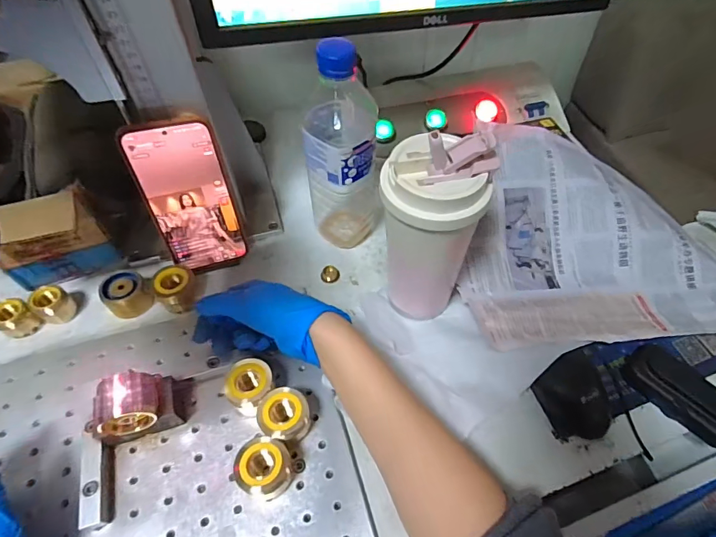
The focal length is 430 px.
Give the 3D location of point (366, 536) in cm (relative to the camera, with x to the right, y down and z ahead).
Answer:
(0.8, 21.1, 34.1)

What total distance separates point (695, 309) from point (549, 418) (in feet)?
0.75

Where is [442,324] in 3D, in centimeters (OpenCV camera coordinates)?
(8.8, 5.7, 43.4)

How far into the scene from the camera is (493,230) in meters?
0.47

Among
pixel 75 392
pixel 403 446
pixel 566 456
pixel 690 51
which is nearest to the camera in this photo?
pixel 403 446

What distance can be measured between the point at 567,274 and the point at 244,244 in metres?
0.37

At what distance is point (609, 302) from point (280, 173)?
0.45m

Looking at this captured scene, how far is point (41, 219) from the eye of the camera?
0.38 m

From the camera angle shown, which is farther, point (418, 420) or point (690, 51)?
point (690, 51)

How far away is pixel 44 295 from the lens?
0.46 meters

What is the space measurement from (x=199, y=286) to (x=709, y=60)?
92.1cm

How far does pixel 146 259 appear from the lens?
1.685 feet

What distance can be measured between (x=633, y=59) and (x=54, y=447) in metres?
1.07

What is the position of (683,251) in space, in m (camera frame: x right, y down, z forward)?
(0.384, -0.020, 0.472)

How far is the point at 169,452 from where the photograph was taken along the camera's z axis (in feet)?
1.26

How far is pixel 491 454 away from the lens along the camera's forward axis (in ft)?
1.22

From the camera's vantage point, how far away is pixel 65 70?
0.37 m

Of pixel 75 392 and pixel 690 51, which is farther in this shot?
pixel 690 51

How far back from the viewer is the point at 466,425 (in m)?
0.38

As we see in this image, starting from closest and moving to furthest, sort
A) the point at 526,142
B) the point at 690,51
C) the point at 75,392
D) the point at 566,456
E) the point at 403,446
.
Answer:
1. the point at 403,446
2. the point at 566,456
3. the point at 75,392
4. the point at 526,142
5. the point at 690,51

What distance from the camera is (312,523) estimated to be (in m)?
0.35

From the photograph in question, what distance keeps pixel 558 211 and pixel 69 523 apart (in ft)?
1.76

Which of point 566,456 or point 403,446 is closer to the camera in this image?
point 403,446
